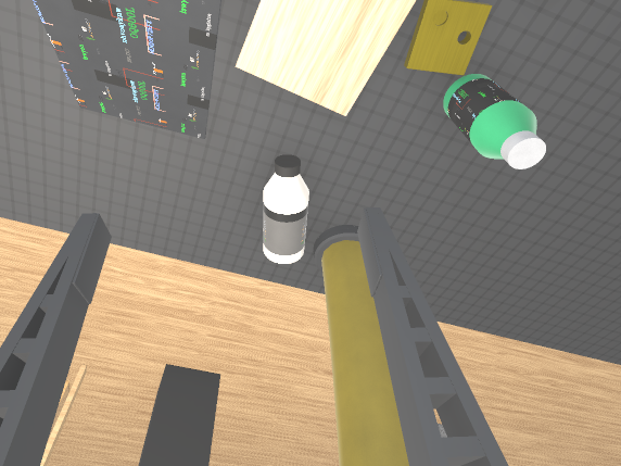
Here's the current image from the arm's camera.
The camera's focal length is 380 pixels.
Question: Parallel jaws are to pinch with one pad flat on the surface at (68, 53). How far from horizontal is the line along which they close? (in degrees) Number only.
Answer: 57

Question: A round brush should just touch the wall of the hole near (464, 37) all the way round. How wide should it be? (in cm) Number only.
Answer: 1.3

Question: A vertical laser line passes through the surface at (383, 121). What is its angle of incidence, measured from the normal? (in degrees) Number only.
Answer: 0

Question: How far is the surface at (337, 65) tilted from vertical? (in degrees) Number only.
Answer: 90

